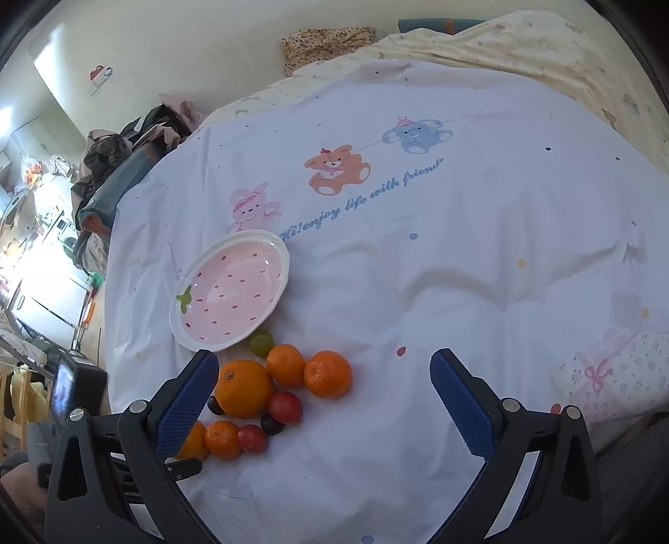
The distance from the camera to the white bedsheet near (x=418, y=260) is 26.4 cm.
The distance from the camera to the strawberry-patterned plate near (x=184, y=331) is 30.9 cm.
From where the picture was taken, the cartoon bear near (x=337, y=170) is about 40.6 cm away.
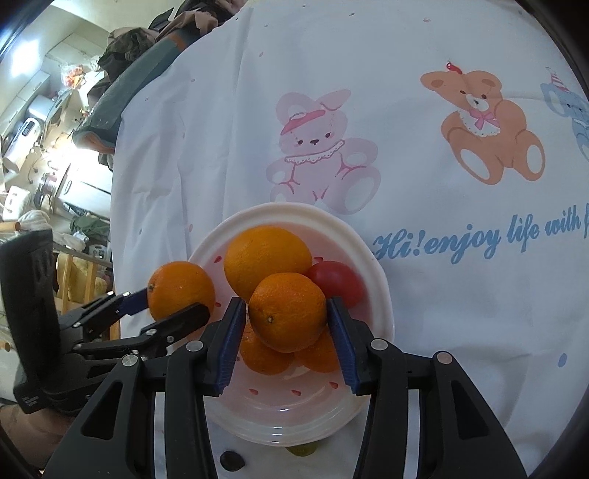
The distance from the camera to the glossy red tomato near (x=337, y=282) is 13.6 cm.
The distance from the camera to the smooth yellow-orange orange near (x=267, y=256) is 14.0 cm.
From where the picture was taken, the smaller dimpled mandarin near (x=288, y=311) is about 10.6 cm away.
